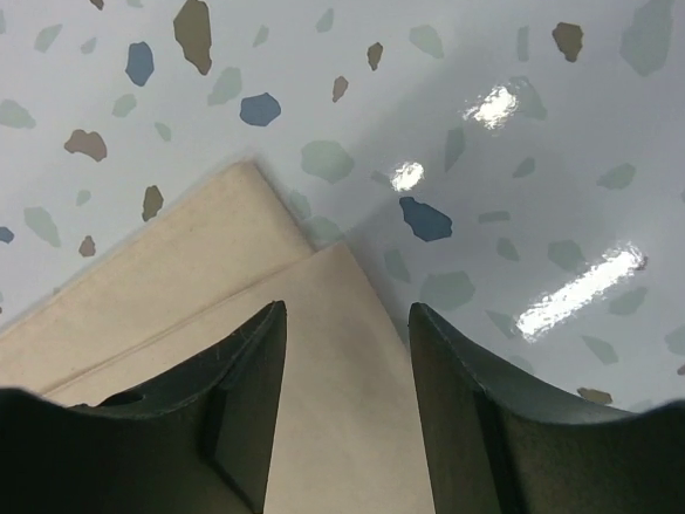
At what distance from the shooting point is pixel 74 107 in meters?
0.188

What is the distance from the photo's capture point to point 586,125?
151 millimetres

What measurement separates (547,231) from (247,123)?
11.7 cm

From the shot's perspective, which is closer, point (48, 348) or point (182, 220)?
point (182, 220)

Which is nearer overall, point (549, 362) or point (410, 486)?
point (549, 362)

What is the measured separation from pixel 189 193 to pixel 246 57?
5.7 centimetres

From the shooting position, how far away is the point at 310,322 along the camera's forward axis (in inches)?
7.34

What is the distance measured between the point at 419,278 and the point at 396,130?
5.5 cm

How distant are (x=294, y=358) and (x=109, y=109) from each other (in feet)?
0.412

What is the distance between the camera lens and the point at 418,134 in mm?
163

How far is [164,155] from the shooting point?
18.4 cm

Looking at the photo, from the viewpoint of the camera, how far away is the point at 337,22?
161mm

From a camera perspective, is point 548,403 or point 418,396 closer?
point 548,403

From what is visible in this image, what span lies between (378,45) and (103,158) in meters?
0.120

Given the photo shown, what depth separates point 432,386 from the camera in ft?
0.358

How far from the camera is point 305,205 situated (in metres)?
0.177

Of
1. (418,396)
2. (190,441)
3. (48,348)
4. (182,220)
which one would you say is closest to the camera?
(190,441)

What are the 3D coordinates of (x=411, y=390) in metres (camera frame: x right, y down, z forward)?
(0.028, 0.053, 0.183)

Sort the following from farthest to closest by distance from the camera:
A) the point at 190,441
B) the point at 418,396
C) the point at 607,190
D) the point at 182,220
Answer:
1. the point at 182,220
2. the point at 607,190
3. the point at 418,396
4. the point at 190,441

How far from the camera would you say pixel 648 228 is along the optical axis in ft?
0.503

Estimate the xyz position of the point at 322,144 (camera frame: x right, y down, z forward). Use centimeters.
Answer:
(-0.7, -4.2, 17.1)

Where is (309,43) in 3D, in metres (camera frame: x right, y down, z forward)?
(-0.012, -0.076, 0.165)

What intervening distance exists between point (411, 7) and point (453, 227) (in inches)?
3.03
